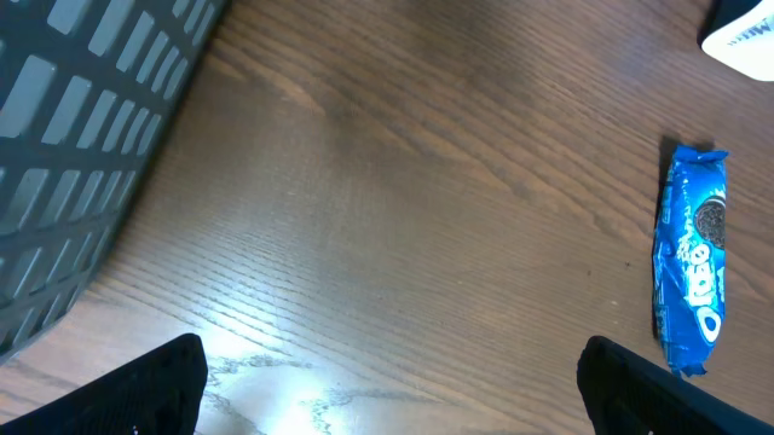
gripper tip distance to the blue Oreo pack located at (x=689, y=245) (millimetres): 347
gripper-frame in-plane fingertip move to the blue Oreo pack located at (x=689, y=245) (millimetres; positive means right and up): 255, -93
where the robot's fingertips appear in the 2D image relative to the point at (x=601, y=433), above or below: above
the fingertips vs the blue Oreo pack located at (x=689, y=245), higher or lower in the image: lower
